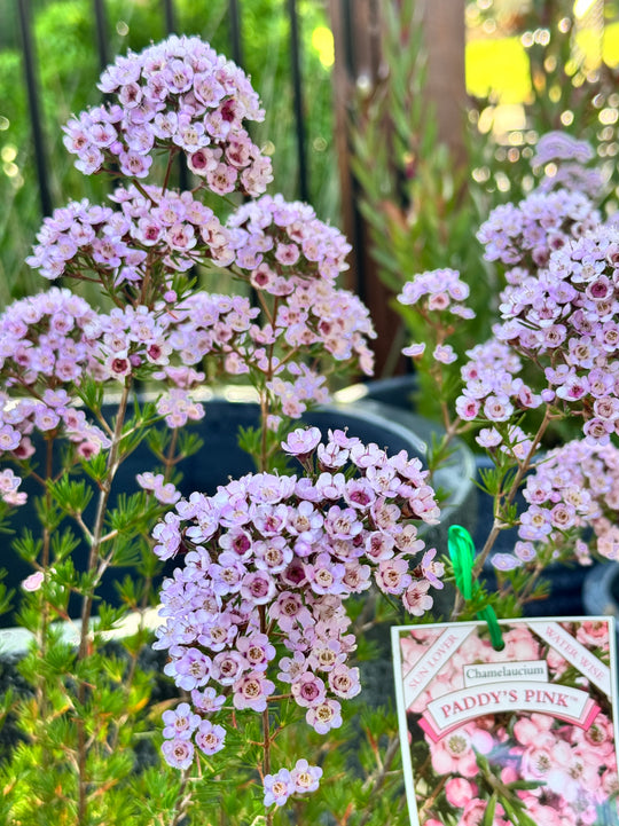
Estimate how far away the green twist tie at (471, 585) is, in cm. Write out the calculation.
Edge pixels: (455, 525), (494, 650)
Physical size ≈ 8.0 cm
Apparent size = √((494 − 455)² + (650 − 525)²) = 131 px
Focal length ≈ 970 px
Depth = focal length × physical size / apparent size = 970 × 8.0 / 131 = 59.2 cm
